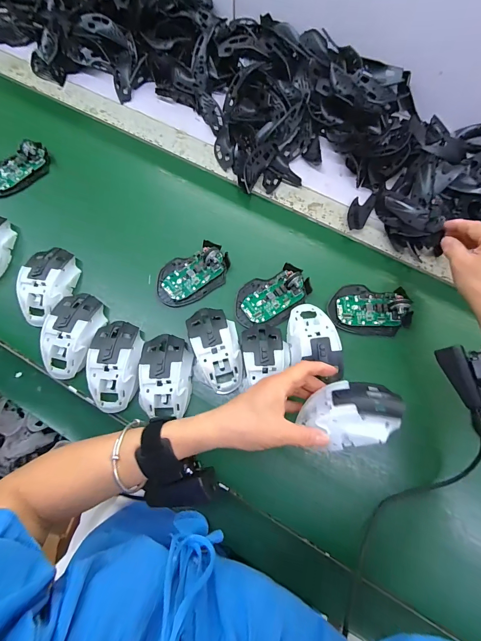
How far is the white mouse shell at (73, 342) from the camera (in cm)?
42.0
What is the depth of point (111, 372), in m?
0.387
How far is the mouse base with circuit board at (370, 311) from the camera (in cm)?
43.8
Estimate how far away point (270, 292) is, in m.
0.434
